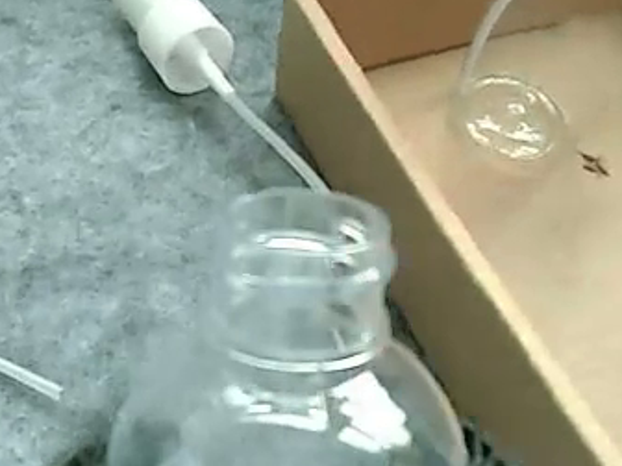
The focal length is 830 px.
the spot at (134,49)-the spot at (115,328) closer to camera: spot at (115,328)
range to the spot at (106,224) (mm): 220
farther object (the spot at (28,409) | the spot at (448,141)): spot at (448,141)
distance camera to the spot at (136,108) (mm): 243
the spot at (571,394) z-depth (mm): 165
